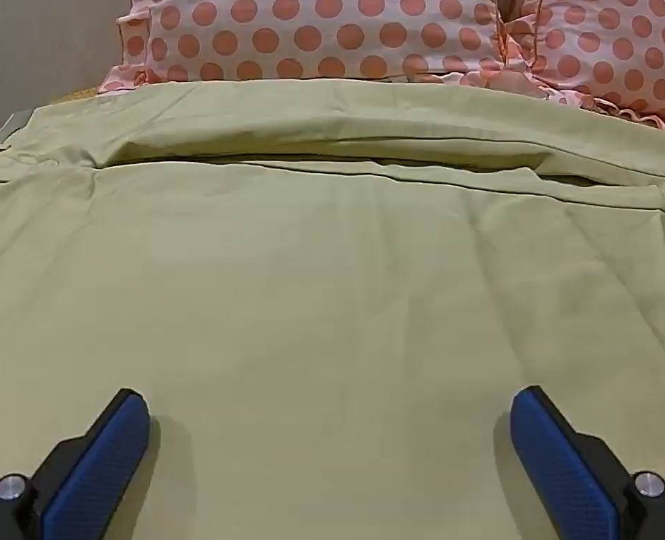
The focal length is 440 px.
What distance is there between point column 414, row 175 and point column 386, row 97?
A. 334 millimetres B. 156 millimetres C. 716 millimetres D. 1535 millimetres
B.

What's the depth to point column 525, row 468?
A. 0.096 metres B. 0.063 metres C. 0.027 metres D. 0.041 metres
A.

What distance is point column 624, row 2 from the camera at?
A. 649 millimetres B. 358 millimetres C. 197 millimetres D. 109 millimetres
B.

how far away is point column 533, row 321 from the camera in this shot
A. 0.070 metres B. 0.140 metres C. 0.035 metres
B.

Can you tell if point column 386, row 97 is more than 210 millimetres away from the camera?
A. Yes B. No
A.

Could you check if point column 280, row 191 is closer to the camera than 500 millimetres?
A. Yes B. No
A.

